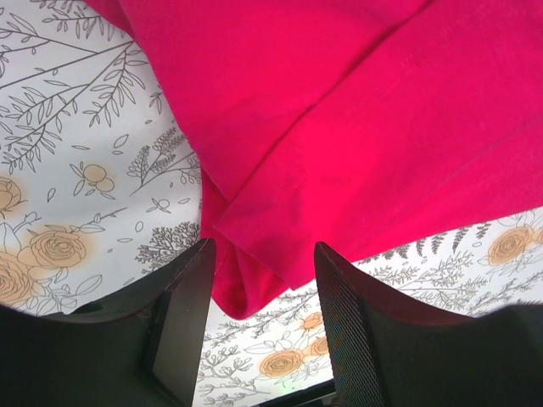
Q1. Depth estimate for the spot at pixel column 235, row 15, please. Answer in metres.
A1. Approximately 0.128 m

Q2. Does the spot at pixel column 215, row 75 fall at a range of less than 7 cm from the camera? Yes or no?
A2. No

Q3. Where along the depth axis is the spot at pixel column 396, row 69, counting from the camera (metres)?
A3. Approximately 0.152 m

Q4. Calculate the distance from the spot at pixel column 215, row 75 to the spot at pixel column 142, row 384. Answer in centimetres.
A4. Approximately 11.4 cm

